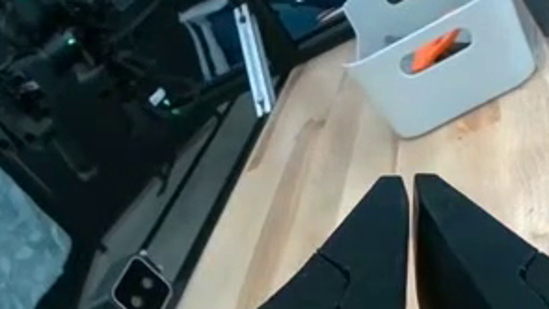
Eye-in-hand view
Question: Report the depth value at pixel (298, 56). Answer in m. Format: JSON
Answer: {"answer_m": 0.812}

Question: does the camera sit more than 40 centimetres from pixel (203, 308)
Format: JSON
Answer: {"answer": true}

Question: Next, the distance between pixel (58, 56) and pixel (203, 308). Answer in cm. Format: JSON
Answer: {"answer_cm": 46.7}

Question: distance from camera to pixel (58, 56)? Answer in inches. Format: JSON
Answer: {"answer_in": 31.8}

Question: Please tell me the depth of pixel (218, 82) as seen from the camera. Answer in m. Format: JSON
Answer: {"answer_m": 0.928}

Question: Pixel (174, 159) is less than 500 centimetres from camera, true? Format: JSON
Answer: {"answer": true}

